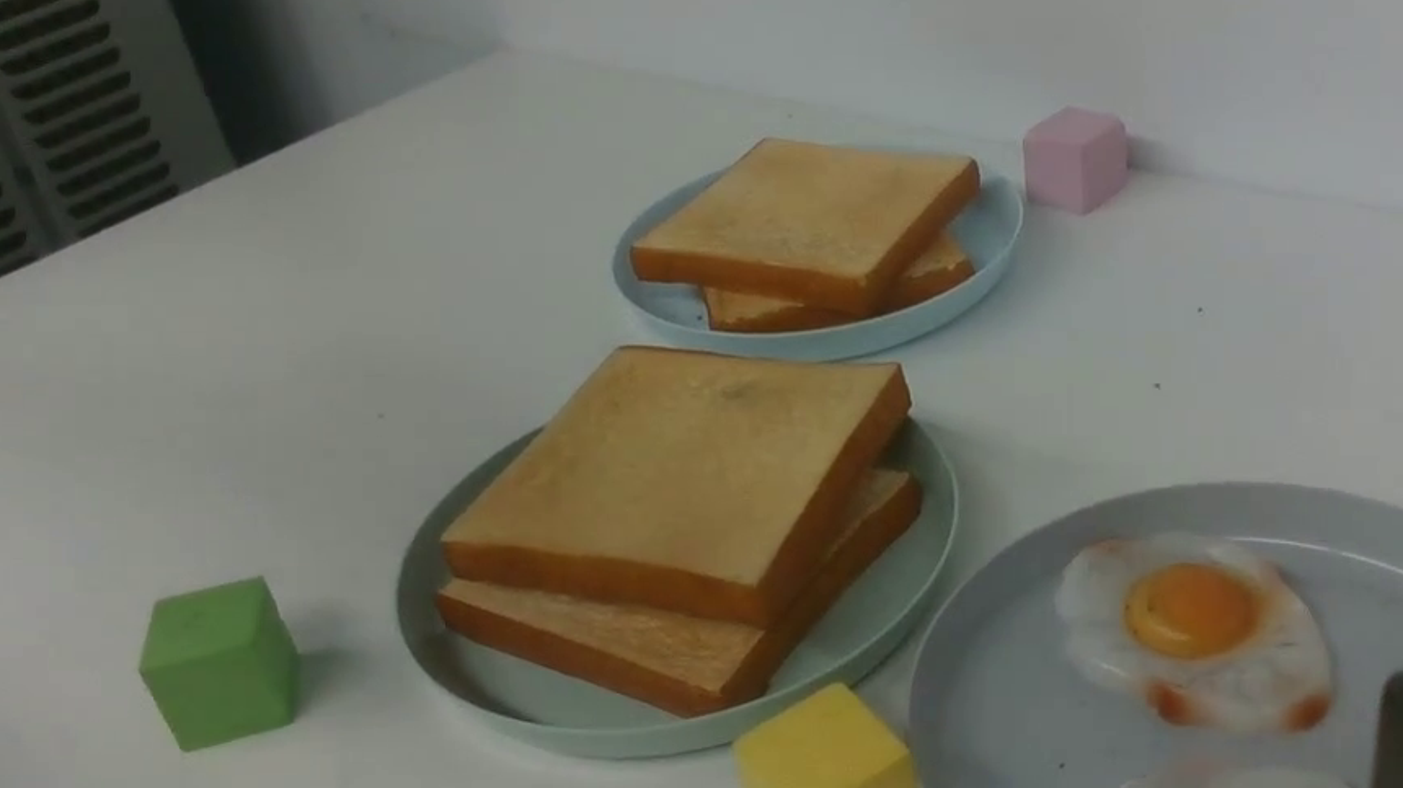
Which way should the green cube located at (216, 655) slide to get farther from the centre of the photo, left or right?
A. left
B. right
A
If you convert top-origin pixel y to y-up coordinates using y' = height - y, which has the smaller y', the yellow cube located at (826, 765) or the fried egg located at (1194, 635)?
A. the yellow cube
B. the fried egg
A
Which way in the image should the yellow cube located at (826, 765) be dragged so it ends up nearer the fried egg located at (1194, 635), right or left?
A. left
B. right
B
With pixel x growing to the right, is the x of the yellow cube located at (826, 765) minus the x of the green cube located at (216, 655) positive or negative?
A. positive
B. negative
A
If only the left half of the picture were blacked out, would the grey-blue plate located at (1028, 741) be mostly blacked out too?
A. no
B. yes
A
